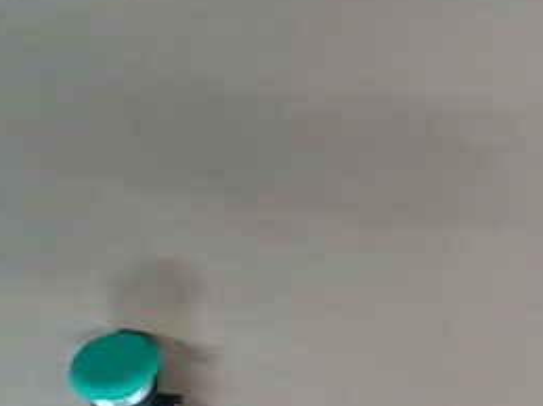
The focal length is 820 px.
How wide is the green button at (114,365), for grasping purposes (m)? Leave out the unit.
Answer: 0.037
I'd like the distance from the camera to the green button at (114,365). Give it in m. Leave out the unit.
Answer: 0.346
